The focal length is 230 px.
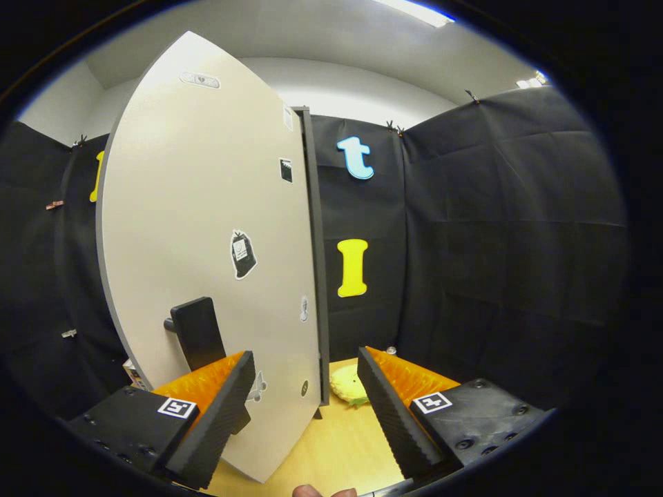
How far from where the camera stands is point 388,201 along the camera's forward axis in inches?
43.71

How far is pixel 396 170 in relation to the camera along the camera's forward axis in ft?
3.74

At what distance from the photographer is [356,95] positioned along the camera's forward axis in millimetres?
1092

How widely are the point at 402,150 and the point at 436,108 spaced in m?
0.75

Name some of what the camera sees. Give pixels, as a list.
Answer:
- cabinet door (202,228)
- ceiling light strip (412,12)

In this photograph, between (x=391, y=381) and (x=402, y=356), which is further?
(x=402, y=356)

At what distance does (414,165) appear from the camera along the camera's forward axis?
110.3cm

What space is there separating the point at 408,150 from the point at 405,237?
22.49 inches

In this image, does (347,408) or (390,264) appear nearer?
(347,408)

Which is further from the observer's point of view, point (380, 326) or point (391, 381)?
point (380, 326)

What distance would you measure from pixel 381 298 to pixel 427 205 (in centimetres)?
58.1

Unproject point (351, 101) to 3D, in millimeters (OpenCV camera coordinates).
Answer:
(156, -1011, 1079)

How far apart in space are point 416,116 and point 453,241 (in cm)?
102.5

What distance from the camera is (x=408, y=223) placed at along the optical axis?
1.15 m

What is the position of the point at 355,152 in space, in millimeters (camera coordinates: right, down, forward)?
(131, -547, 1039)

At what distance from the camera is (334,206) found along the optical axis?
99.7 centimetres

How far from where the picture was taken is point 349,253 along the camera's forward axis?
1.02m

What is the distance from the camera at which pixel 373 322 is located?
1080mm
